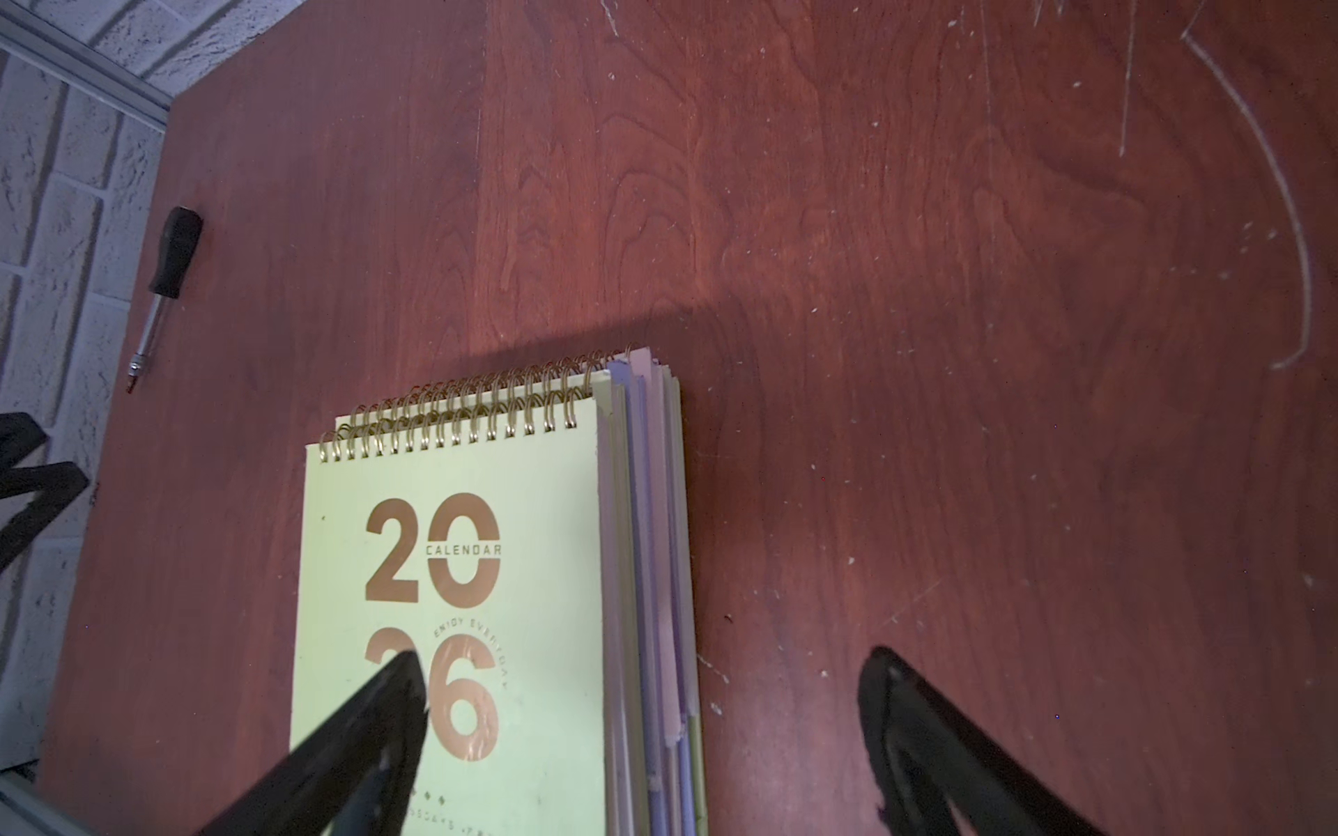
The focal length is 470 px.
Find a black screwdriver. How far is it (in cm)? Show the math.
Location: (183, 224)
Opposite edges: (131, 391), (188, 209)
Size in the image = √((188 - 131)² + (391 - 209)²) = 191 px
Real size ≈ 17.5 cm
Depth = focal length × real size / size in the image = 470 × 17.5 / 191 = 43.1 cm
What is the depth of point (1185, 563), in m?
0.14
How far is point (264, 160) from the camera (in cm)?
43.4
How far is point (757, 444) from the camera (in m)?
0.20
